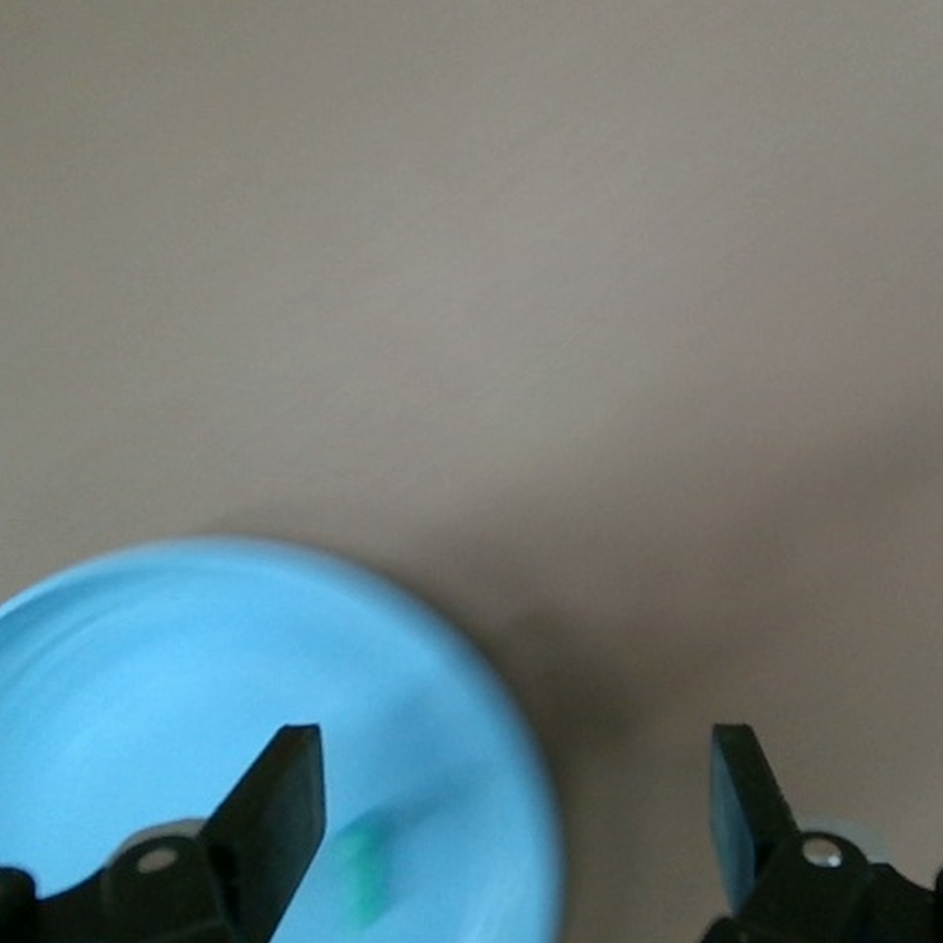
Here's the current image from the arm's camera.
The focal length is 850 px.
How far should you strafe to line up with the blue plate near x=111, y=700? 125 mm left
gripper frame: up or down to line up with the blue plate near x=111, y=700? down
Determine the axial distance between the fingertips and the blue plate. 80 mm
